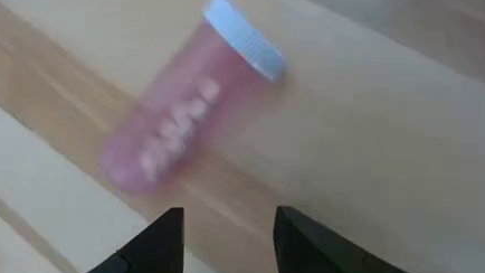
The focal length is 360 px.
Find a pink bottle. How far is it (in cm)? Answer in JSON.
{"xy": [228, 63], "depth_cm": 11.2}
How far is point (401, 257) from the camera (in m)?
0.104
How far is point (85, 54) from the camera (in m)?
0.137
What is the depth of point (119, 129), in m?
0.135
